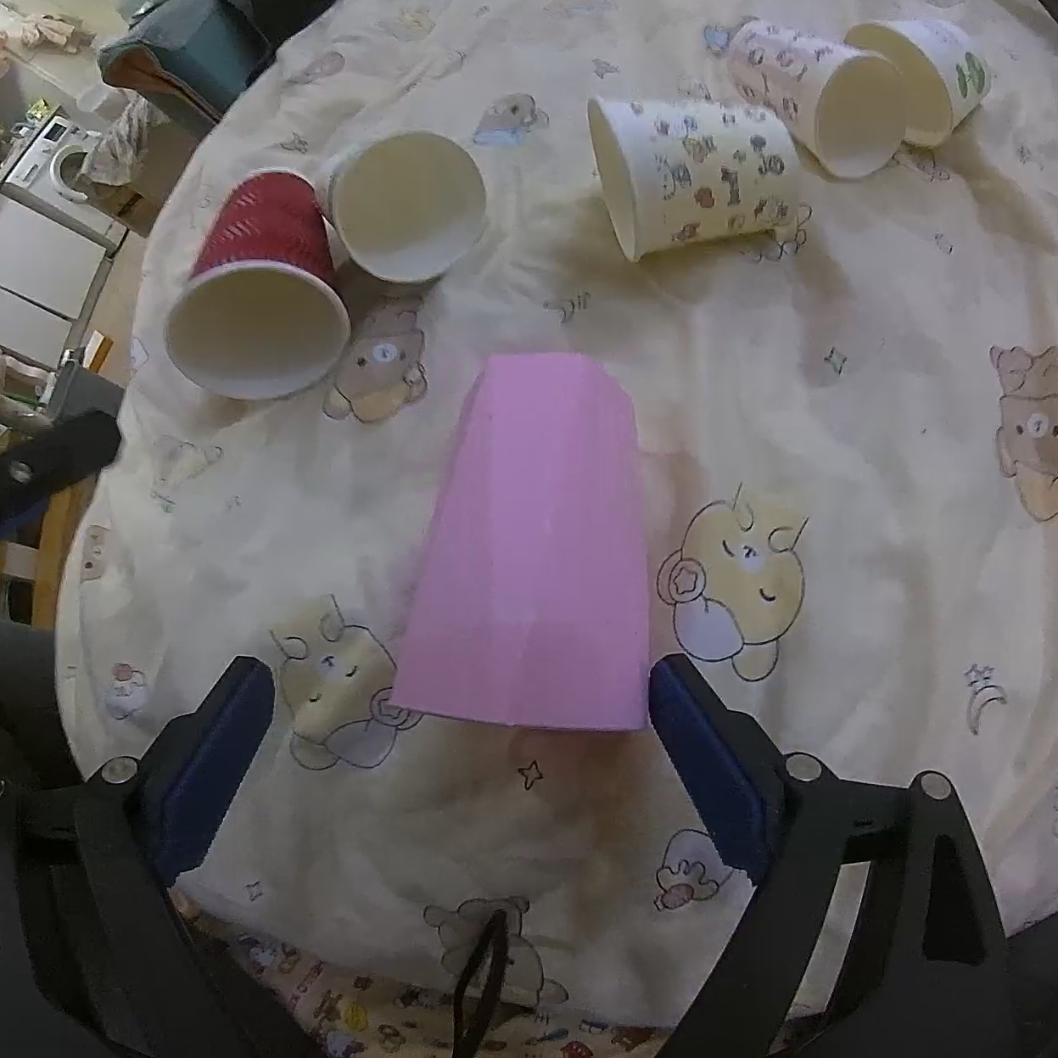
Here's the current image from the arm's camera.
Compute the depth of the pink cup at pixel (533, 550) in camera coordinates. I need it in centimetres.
11.3 centimetres
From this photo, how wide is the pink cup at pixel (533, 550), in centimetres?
5.4 centimetres
